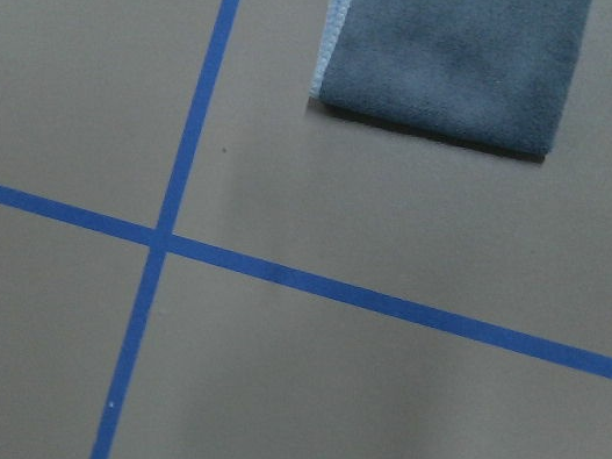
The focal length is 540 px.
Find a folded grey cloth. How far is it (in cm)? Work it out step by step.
Pixel: (458, 41)
Edge pixels: (329, 3), (576, 61)
Span in the image = √((576 − 329)² + (61 − 3)²) = 254 px
Physical span ≈ 12.8 cm
Distance = focal length × physical span ÷ span in the image = 540 × 12.8 ÷ 254 = 27.2 cm
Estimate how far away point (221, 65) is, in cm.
29.6
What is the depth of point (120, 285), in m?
0.295
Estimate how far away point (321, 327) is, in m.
0.279
